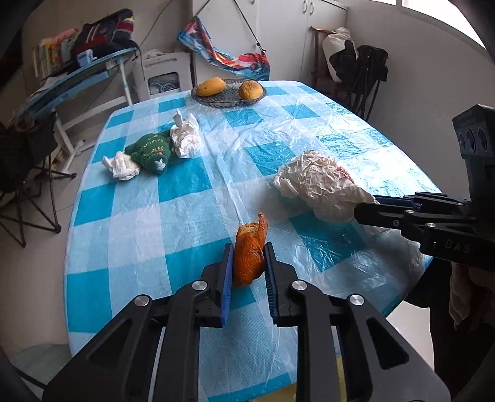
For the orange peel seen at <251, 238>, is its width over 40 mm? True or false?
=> False.
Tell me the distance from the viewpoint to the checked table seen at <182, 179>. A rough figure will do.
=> Roughly 19 cm.
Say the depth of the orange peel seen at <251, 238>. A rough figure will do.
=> Roughly 12 cm.
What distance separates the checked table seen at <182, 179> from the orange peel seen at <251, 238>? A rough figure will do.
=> Roughly 11 cm.
